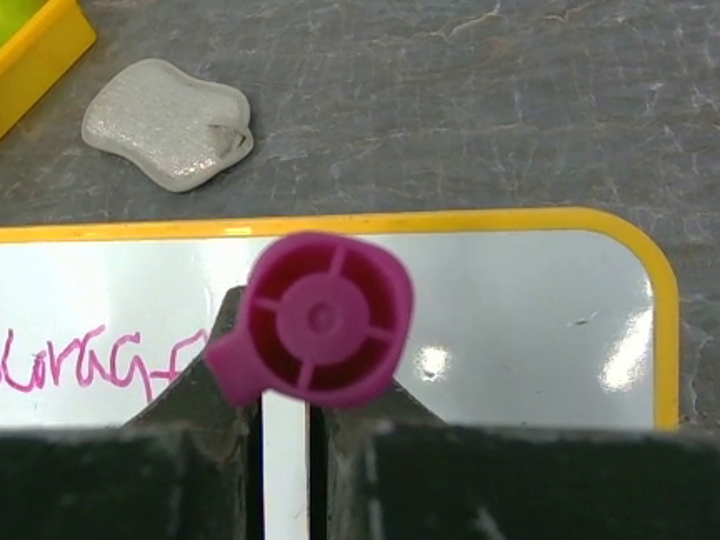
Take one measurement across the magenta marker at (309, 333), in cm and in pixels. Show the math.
True size: about 1.8 cm
Endpoints: (307, 400), (313, 233)
Size in the image = sqrt((313 - 307)^2 + (400 - 233)^2) = 167 px
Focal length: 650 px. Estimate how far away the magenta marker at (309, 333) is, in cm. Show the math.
Depth = focal length * true size / size in the image = 650 * 1.8 / 167 = 7.0 cm
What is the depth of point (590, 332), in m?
0.176
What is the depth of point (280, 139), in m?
0.470
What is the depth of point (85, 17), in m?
0.577
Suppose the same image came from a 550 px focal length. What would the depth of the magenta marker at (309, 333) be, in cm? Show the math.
Depth = focal length * true size / size in the image = 550 * 1.8 / 167 = 5.9 cm
